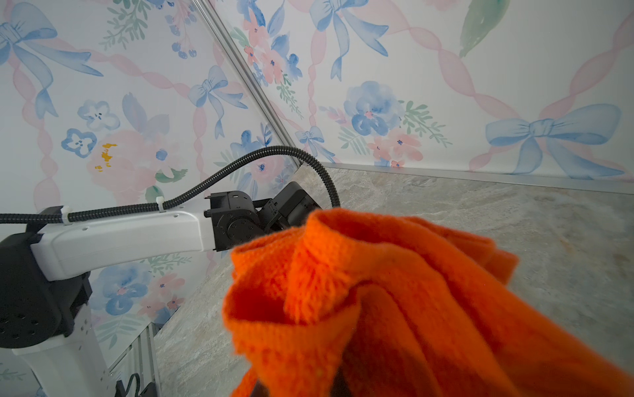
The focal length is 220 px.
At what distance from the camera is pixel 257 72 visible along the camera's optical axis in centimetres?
72.3

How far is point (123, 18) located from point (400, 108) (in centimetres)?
69.9

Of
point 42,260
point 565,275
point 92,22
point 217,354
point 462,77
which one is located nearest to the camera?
point 42,260

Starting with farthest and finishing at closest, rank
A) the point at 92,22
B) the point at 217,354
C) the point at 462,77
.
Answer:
the point at 92,22 → the point at 217,354 → the point at 462,77

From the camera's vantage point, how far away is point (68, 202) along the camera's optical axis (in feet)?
1.74

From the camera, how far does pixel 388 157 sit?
1.989 feet

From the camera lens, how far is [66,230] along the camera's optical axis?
260mm

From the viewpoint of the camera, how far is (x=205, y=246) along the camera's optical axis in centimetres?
31.2

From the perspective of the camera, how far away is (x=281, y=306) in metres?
0.07

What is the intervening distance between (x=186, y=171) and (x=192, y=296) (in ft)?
1.16

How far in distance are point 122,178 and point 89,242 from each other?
0.40 meters

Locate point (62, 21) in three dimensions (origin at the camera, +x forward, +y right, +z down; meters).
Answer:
(0.483, -0.527, -0.363)

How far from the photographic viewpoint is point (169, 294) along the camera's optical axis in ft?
2.31

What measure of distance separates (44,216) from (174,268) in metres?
0.47

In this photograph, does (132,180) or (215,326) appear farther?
(132,180)

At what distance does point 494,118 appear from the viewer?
1.275 feet

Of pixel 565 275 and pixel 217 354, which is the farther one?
pixel 217 354

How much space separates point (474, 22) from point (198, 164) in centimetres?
71.0

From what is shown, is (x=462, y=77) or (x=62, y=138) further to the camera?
(x=62, y=138)

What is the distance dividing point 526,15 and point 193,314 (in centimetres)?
86.0

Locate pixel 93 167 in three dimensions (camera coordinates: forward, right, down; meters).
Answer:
(0.548, -0.518, -0.073)

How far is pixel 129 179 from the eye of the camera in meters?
0.60

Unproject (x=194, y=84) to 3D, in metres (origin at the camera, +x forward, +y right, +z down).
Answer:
(0.666, -0.326, -0.320)
